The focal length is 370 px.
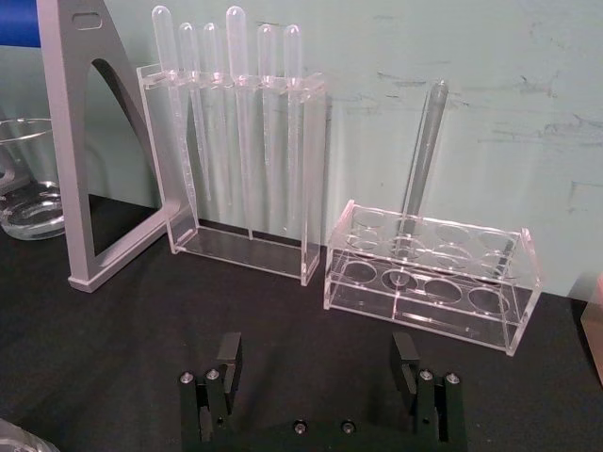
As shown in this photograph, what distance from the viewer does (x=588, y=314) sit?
11.96 inches

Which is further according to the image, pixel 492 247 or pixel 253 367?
pixel 492 247

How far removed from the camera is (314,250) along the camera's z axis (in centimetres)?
37.3

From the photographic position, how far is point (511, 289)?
0.324 metres

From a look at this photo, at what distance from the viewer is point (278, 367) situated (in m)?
0.274

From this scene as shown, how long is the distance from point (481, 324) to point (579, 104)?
0.596 feet

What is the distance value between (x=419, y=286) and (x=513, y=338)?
0.084 m

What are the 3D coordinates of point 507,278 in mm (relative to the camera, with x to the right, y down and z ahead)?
(178, 45, 316)

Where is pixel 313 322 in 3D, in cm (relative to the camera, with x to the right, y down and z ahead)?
(1.2, 8.1, 31.2)

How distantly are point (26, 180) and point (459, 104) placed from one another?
44.5 centimetres

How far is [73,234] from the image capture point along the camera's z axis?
327 millimetres

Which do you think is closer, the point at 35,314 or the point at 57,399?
the point at 57,399

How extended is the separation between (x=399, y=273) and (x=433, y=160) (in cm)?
10.8

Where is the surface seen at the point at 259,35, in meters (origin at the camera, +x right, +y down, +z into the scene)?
(-0.029, -0.142, 0.274)

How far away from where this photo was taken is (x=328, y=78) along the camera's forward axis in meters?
0.323

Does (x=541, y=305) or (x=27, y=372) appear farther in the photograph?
(x=541, y=305)

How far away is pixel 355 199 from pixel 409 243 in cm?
6.7

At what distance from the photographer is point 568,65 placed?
259mm

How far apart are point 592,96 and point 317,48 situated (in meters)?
0.209

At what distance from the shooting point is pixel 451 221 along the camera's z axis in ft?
1.130

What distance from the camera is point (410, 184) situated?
34.2 centimetres
